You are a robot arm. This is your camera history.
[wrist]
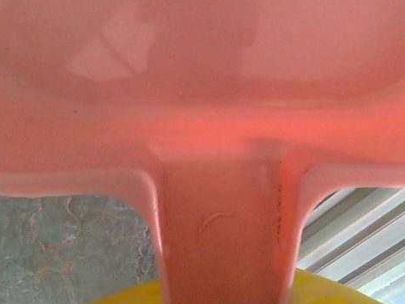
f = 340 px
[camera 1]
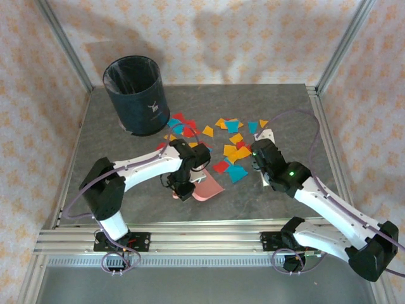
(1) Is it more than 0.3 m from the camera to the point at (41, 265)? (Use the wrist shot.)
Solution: No
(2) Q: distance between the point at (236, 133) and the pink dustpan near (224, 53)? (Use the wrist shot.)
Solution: 0.025 m
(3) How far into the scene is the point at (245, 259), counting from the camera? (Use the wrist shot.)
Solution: 0.064 m
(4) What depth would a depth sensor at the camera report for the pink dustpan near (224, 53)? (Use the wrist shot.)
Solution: 0.081 m
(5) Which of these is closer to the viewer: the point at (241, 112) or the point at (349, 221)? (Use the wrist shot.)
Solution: The point at (241, 112)
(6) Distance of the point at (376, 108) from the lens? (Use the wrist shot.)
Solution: 0.077 m
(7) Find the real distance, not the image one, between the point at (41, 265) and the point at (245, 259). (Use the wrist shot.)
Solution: 0.169 m
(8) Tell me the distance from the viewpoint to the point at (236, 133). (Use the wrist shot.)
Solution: 0.066 m
